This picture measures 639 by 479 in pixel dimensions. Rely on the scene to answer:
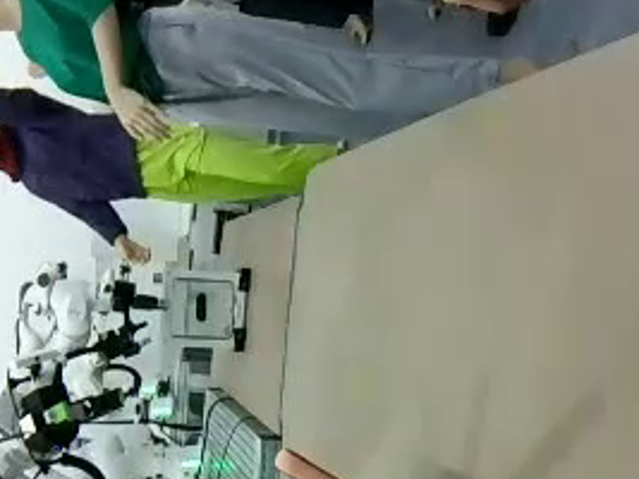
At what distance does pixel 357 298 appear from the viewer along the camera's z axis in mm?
1005

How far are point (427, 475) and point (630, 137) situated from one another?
1.248 ft

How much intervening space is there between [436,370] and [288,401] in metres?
0.533

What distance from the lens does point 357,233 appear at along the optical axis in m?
1.046

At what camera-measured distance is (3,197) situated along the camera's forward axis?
451.4cm

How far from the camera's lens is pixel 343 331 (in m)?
1.043

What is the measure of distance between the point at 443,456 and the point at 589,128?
0.319m

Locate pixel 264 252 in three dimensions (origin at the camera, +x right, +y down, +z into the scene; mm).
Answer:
(-169, 38, 2656)

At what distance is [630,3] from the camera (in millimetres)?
1905

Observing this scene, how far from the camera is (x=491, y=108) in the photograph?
0.734 meters

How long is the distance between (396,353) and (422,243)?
118 mm

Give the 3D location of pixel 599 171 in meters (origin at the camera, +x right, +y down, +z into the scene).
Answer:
(0.186, -0.048, 0.562)

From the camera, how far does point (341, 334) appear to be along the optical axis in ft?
3.465

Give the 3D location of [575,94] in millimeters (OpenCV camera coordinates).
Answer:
(182, -107, 604)

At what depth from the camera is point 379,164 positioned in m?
0.998

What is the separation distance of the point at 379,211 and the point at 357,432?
0.819 feet

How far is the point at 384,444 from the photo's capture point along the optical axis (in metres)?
0.872

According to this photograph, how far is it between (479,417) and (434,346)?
0.120m
